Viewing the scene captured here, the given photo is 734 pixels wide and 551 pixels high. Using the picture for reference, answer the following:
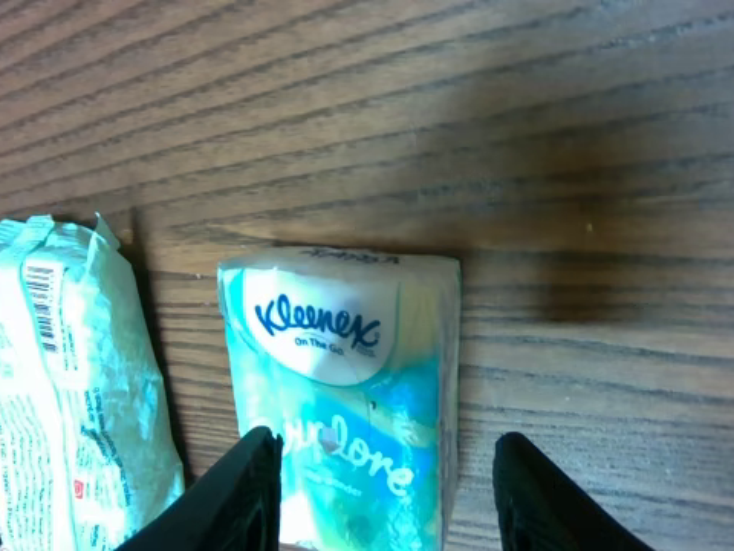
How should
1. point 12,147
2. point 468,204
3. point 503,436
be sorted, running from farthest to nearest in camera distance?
point 12,147 → point 468,204 → point 503,436

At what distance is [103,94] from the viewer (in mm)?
144

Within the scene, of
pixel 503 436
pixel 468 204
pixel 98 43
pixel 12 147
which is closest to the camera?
pixel 503 436

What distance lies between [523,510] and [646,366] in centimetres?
5.6

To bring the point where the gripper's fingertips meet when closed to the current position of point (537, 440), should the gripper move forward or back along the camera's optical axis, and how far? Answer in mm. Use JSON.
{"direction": "forward", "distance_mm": 30}

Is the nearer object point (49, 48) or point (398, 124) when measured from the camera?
point (398, 124)

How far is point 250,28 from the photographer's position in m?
0.122

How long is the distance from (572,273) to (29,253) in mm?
148

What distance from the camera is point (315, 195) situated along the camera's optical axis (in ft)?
0.422

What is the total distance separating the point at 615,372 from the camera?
0.113 m

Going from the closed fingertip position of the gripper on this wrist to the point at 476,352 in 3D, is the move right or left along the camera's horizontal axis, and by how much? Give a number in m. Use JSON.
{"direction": "right", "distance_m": 0.021}

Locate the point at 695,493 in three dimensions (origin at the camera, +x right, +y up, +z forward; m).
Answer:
(0.079, -0.053, 0.113)

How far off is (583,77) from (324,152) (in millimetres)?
61

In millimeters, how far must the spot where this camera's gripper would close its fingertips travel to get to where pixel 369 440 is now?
7

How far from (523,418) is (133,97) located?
13.6 centimetres

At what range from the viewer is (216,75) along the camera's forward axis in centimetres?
13.0

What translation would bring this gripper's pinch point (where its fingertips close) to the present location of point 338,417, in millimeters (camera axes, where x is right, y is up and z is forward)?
(-12, 7, 4)

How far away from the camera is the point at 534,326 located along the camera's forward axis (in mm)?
117

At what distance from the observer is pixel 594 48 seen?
9.6 cm

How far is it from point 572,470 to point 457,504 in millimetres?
35

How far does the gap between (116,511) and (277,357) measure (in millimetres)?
91

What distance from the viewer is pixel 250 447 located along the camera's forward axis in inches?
3.26

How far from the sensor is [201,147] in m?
0.137

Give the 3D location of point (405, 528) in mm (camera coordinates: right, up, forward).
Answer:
(8, -51, 99)

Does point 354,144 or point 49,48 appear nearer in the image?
point 354,144

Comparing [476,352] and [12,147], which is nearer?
[476,352]

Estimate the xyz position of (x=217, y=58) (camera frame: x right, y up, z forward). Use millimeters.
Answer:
(-38, 55, 128)
